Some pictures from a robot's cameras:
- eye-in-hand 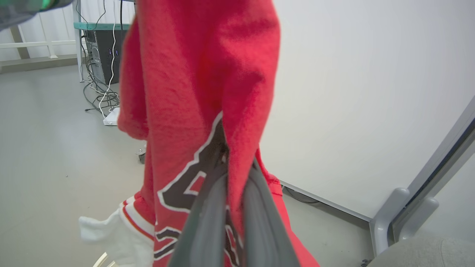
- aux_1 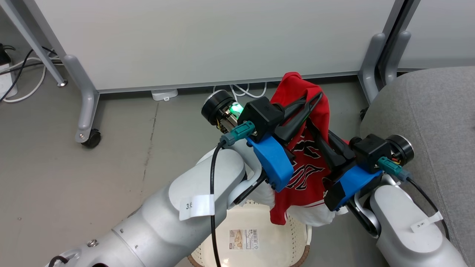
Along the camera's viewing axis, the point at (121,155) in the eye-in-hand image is 88.3cm out.
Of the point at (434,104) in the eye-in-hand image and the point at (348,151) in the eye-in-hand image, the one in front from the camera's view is the point at (434,104) in the eye-in-hand image.
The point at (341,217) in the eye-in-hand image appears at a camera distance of 71.3cm.
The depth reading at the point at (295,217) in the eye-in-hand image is 69.1cm.
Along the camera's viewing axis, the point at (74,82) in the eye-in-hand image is 168.5cm out.
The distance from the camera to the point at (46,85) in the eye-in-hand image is 155.4cm.
